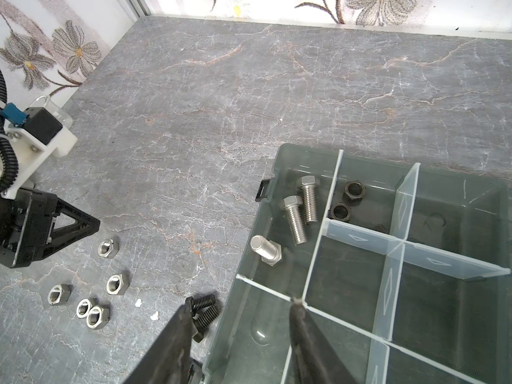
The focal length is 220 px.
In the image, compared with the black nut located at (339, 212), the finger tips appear lower.
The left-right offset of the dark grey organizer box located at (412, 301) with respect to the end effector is 6.4 inches to the right.
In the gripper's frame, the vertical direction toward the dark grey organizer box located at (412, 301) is down.
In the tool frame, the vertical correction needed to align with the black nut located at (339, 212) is 1.7 inches down.
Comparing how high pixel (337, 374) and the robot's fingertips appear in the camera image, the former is lower.
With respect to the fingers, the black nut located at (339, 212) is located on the right.
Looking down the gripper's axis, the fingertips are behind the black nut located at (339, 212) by 6.1 inches.
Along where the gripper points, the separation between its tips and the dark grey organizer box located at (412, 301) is 3.2 inches.
